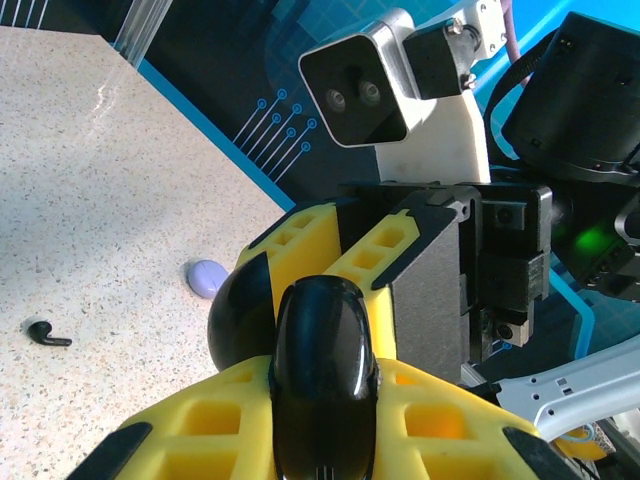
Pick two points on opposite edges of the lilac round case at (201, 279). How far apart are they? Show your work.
Actual span ≈ 4.1 cm
Edges: (194, 291), (212, 261)
Apparent span = √((212 − 194)² + (291 − 261)²) = 35 px
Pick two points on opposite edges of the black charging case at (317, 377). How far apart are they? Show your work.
Actual span ≈ 2.0 cm
Edges: (270, 377), (377, 377)
Apparent span = 377 − 270 = 107 px
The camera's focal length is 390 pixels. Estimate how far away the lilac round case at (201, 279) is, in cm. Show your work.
Distance = focal length × actual span / apparent span = 390 × 4.1 / 35 = 45.7 cm
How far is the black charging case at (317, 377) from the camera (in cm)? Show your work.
Distance = focal length × actual span / apparent span = 390 × 2.0 / 107 = 7.3 cm
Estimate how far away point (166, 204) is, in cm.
50.4
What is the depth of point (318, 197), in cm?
74.2
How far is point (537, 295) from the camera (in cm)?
13.6
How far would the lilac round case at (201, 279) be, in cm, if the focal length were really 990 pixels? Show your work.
Distance = focal length × actual span / apparent span = 990 × 4.1 / 35 = 116.0 cm
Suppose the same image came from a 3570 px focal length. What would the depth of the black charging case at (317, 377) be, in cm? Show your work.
Distance = focal length × actual span / apparent span = 3570 × 2.0 / 107 = 66.7 cm
